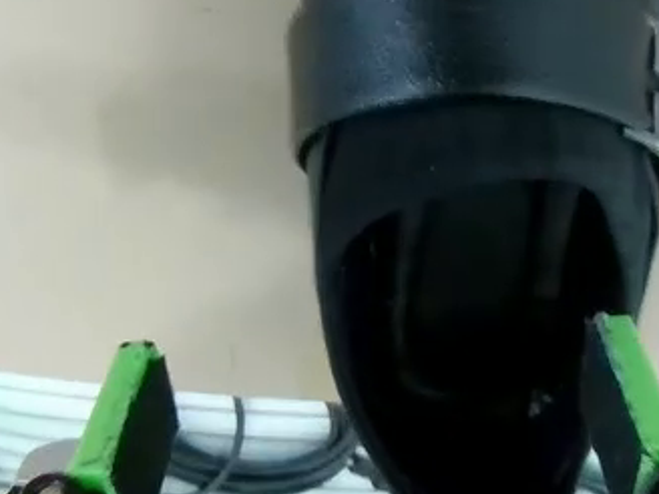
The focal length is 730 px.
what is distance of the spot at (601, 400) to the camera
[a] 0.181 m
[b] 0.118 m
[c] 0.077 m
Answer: [b] 0.118 m
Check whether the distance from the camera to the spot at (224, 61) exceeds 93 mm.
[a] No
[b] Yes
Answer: [b] Yes
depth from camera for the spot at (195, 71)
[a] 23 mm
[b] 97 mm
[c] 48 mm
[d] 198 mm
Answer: [d] 198 mm
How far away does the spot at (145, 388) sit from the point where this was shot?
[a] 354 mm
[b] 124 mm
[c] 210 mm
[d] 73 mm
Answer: [b] 124 mm
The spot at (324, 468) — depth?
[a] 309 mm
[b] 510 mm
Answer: [b] 510 mm
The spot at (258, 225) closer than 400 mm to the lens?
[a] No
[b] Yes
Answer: [b] Yes
